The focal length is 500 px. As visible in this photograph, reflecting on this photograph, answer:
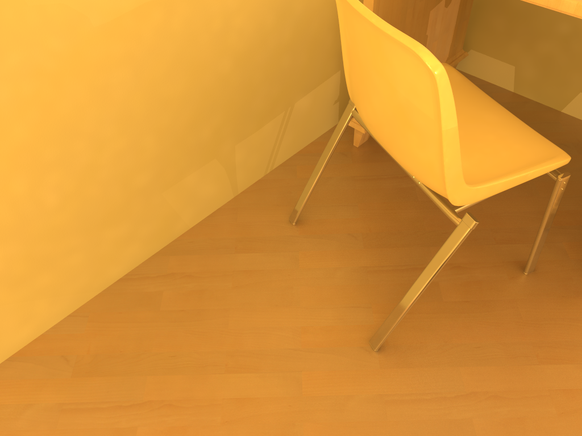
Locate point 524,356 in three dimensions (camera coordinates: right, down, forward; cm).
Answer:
(60, 35, 129)

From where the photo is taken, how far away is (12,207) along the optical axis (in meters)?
1.13

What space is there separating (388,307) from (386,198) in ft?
1.39

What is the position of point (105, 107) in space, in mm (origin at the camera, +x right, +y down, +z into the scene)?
(-432, -258, 1178)

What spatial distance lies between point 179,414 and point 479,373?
0.75 metres

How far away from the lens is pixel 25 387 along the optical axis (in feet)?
4.25

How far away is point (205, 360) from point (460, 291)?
73 cm

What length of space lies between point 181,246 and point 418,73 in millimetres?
959

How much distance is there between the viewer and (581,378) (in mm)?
1246

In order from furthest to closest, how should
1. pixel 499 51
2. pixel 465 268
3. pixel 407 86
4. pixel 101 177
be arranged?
pixel 499 51
pixel 465 268
pixel 101 177
pixel 407 86

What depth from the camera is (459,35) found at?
6.42ft

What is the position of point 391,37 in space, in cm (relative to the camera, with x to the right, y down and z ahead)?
(18, -32, 88)

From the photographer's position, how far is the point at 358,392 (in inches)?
49.2

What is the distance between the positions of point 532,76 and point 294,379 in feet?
4.90

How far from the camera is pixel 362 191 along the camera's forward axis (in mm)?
1710

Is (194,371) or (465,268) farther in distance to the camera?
(465,268)

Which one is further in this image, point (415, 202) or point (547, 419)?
point (415, 202)

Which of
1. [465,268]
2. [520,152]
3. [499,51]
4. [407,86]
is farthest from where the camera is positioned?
[499,51]

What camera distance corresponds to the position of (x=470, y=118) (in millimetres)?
1275

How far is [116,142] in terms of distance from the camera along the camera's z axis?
4.10 ft

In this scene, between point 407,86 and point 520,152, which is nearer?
point 407,86

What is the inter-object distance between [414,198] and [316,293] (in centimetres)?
50

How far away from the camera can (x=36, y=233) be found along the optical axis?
3.99 ft
